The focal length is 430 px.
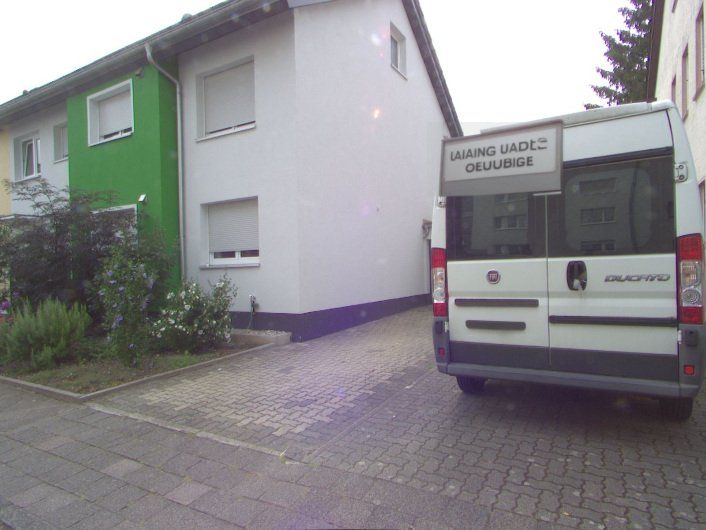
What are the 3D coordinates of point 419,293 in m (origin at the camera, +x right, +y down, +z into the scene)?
(2.03, 0.86, 13.20)

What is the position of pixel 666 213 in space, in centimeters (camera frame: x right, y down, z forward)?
(223, -35, 312)

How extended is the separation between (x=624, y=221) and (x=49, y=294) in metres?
8.70

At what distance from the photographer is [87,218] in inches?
322

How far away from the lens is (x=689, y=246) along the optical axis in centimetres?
310

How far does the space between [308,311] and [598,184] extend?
5738mm

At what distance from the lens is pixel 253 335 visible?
26.1ft

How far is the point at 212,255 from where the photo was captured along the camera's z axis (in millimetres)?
9526

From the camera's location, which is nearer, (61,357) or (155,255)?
(61,357)

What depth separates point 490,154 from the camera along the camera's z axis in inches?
151

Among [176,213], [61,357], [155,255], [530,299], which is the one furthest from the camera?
[176,213]

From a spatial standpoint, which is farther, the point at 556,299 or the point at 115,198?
the point at 115,198

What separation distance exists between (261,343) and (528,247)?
5.36 meters

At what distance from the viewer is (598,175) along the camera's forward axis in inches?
131

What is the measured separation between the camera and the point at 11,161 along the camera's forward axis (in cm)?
1372

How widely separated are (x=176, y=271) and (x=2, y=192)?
9.20 metres

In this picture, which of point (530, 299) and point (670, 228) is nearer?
point (670, 228)

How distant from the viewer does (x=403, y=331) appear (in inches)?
354

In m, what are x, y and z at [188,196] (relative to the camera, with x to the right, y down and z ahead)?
(-3.63, -1.45, 9.55)

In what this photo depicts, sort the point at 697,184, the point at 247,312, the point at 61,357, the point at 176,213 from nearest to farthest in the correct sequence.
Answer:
the point at 697,184 < the point at 61,357 < the point at 247,312 < the point at 176,213

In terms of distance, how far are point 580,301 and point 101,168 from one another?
10.6 metres

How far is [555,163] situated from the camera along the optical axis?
352 centimetres

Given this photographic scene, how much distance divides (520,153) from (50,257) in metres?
8.21
